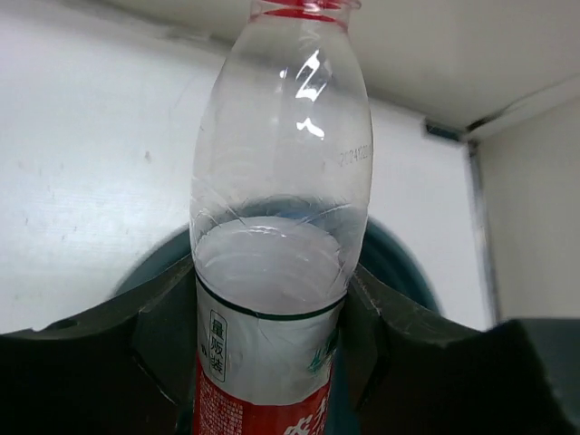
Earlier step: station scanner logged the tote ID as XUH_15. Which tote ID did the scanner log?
XUH_15
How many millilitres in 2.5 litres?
2500 mL
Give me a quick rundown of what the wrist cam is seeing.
A clear plastic bottle with a red and white label is held upright between two black gripper fingers. Behind it is a dark teal round object on a white surface, with a pale wall or panel at the upper right. The background is out of focus.
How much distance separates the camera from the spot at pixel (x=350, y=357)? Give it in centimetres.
11.3
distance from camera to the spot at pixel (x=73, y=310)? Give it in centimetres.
34.9
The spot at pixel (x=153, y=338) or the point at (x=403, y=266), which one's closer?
spot at pixel (x=153, y=338)
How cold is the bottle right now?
Can't tell its temperature from a photo.
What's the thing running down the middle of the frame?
It's a clear plastic bottle with a printed label.
